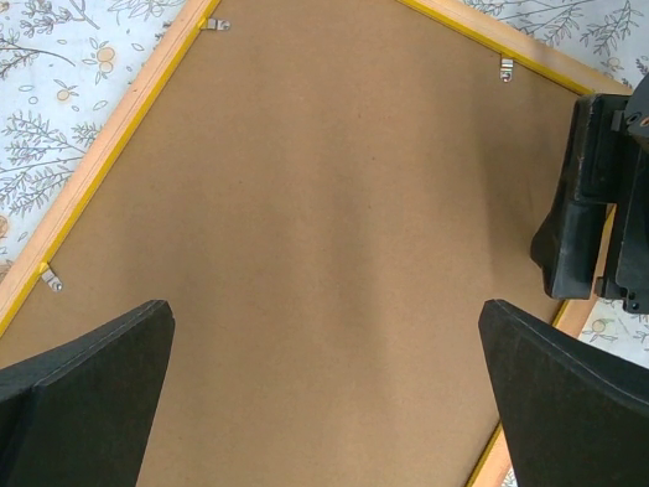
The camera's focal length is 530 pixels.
**Question:** from the fingertips, is the metal clip at (x=51, y=279) under 70 cm away
Return JSON.
**Answer:** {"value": true}

